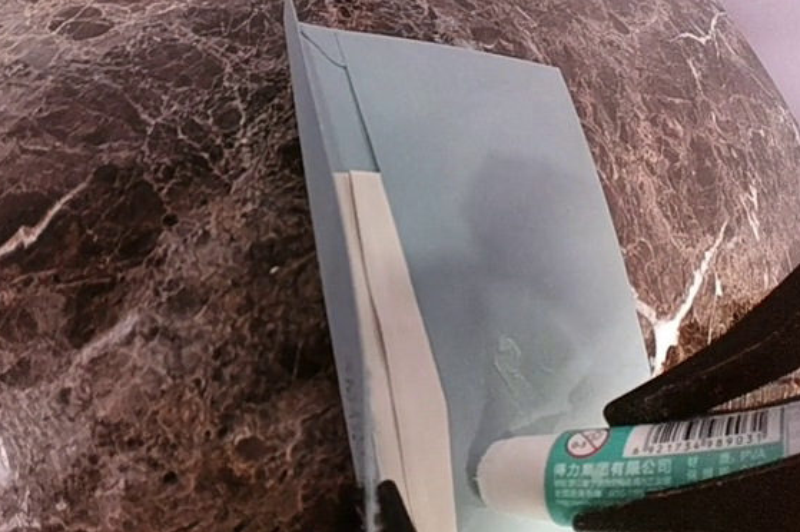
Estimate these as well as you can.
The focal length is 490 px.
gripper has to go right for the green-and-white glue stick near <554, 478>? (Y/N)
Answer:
Y
